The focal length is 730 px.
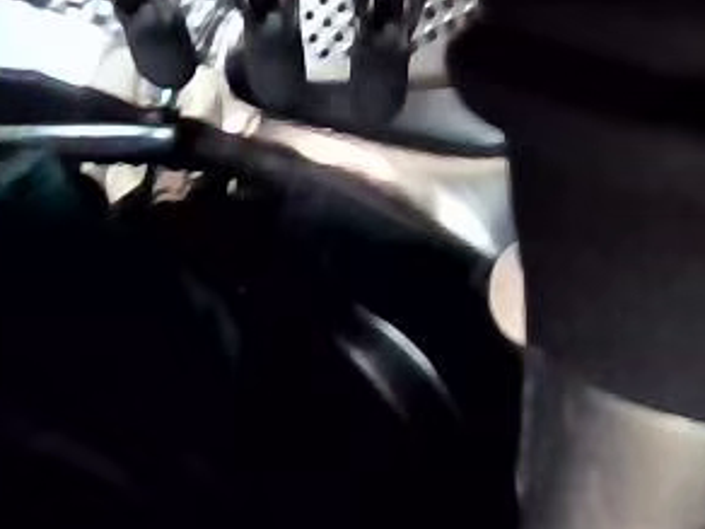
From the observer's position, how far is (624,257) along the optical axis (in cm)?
6.5

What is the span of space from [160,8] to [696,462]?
0.121 m

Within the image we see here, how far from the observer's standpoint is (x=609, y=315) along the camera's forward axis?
0.071m

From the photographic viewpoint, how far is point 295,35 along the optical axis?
15.4 cm

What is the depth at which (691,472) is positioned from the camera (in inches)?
3.31

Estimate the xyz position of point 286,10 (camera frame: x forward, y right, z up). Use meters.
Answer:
(0.146, -0.014, 0.052)

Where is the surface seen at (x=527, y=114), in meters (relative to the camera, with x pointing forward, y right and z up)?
(0.062, 0.015, 0.013)

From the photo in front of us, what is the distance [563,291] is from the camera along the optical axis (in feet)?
0.237

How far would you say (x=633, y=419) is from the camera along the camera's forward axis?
81 millimetres

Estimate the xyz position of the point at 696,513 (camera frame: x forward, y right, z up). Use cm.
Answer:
(9.0, 4.1, -2.9)

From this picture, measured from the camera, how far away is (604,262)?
0.218 ft

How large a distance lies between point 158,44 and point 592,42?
4.42 inches

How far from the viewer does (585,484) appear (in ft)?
0.304

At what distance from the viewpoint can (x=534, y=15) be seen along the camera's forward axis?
0.197 ft
